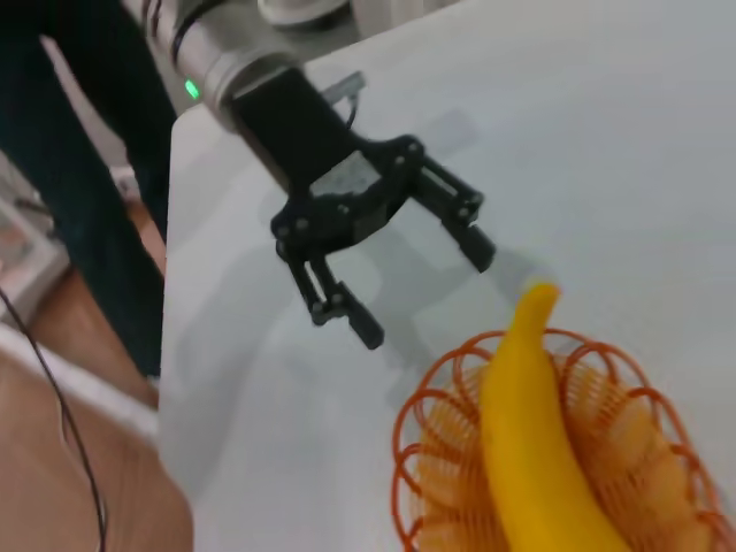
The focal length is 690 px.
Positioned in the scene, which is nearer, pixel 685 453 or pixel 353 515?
pixel 685 453

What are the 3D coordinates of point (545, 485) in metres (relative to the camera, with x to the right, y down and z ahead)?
(0.069, 0.084, 0.282)

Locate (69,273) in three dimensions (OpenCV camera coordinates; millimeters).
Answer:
(-721, -10, 1659)

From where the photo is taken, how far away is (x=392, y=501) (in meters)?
0.33

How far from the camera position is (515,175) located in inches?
18.96

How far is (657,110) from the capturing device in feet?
1.58

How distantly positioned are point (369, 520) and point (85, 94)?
1.05 m

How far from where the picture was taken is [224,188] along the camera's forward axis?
584 millimetres

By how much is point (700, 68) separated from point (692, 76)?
1.0 centimetres

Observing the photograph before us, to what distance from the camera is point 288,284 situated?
18.93 inches

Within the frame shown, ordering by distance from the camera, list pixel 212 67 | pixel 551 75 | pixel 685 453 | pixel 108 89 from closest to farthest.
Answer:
1. pixel 685 453
2. pixel 212 67
3. pixel 551 75
4. pixel 108 89

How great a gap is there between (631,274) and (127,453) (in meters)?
1.07

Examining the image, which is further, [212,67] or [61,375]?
[61,375]

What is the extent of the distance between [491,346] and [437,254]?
0.09 m

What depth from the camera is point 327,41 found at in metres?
1.96

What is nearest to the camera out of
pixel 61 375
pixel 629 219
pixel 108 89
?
pixel 629 219

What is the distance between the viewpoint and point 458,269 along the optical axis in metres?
0.44

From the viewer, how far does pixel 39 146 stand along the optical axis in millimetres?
1031

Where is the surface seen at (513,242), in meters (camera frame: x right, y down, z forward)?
(0.088, -0.022, 0.441)

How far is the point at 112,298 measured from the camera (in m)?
1.17

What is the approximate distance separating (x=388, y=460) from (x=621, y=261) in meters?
0.18

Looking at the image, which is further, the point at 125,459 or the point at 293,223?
the point at 125,459

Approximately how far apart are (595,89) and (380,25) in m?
1.31
